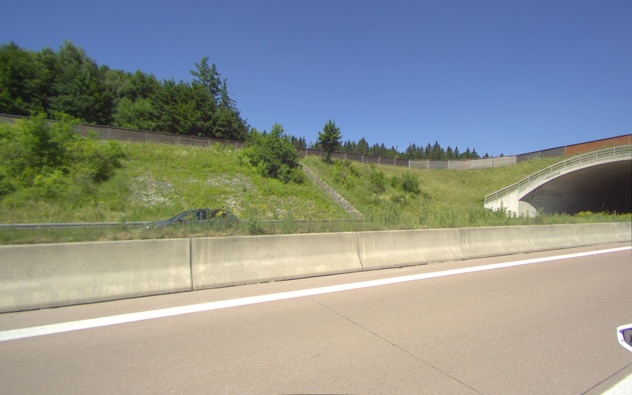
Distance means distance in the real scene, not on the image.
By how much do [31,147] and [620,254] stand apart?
3688cm

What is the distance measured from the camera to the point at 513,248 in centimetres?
1012

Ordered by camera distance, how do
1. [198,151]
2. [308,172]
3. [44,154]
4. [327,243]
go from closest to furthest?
[327,243], [44,154], [198,151], [308,172]

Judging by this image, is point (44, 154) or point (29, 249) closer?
point (29, 249)

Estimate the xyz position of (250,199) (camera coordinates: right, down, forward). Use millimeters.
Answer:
(-6888, -7, 32753)

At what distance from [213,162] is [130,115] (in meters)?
24.2

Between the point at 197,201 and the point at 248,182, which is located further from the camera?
the point at 248,182

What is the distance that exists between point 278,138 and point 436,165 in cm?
4016

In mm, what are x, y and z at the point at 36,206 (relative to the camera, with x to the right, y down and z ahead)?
(-19467, 412, 22359)

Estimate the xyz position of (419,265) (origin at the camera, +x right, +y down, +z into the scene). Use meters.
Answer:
(2.38, 1.48, 7.61)

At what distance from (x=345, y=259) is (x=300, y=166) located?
119ft

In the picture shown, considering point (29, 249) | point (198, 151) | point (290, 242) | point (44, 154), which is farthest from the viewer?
point (198, 151)

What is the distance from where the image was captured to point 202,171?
36.0 meters

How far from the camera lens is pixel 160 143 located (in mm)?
40485

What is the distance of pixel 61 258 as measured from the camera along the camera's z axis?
4.56m

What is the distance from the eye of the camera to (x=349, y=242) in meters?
7.18

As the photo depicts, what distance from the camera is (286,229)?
6601 millimetres

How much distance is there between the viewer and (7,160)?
2462cm

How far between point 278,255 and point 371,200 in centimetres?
3427

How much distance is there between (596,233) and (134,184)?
3297 cm

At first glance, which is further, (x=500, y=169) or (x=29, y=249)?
(x=500, y=169)

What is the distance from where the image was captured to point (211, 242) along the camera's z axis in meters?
5.66

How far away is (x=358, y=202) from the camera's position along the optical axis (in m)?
39.1
